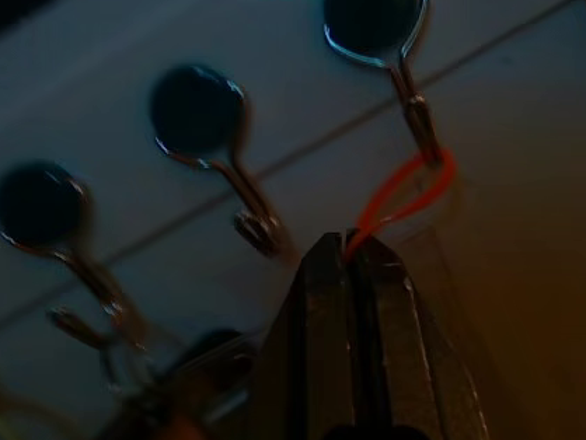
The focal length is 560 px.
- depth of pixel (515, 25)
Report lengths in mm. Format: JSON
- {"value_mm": 119}
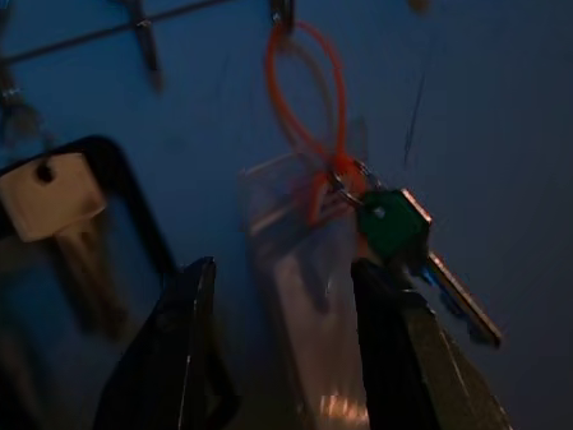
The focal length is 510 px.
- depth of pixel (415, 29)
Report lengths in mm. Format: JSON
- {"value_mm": 182}
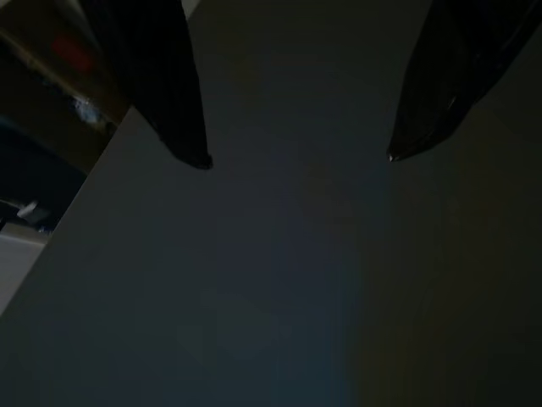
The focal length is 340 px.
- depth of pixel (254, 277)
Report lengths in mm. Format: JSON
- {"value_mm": 224}
